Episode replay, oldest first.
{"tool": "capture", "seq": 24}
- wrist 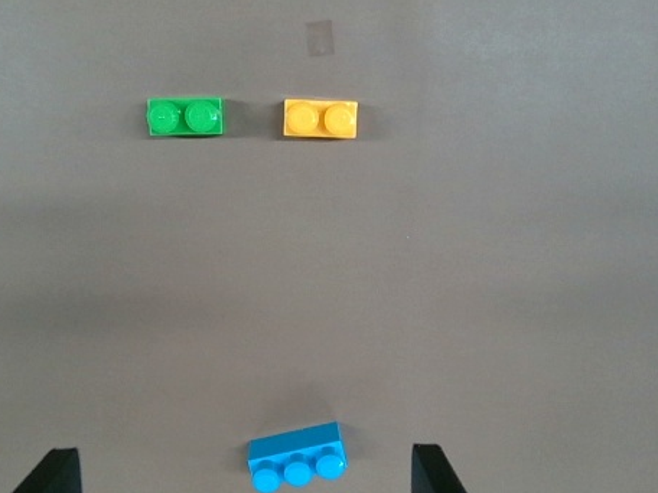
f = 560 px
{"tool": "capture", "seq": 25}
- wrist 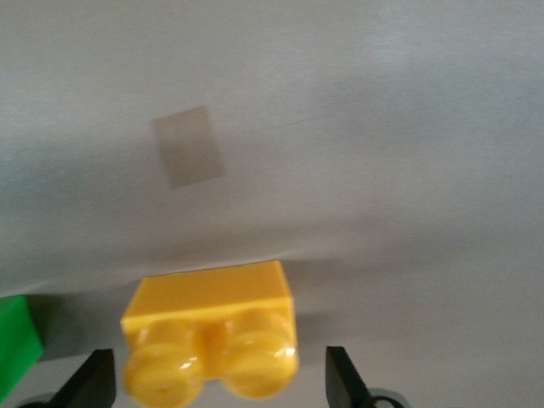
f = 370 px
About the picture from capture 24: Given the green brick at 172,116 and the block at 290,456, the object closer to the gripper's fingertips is the green brick.
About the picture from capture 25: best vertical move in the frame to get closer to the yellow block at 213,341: up
